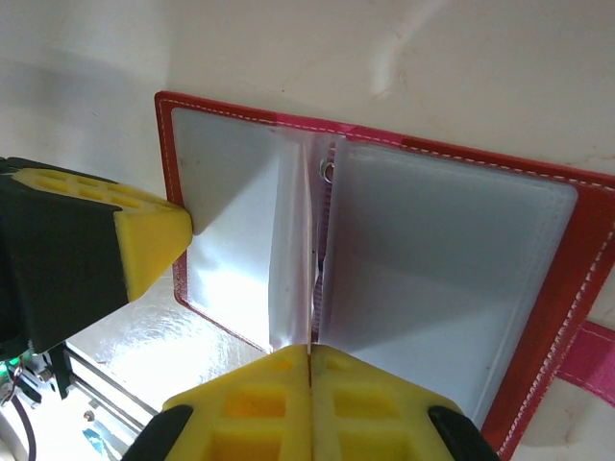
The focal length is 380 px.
Which sits in front relative to the camera, pixel (x=409, y=172) or pixel (x=542, y=32)?
Pixel (x=542, y=32), it seems.
is the camera less than 0.067 m away from pixel (x=480, y=255)
(Y/N)
N
Less than 0.17 m from the camera: is that where pixel (x=410, y=55) is? (Y/N)
Y
At what distance from the camera does pixel (x=191, y=252) appear?
Estimated at 0.172 m.
Of pixel (x=209, y=138) and pixel (x=72, y=39), which one is farther from the camera?
Farther: pixel (x=72, y=39)
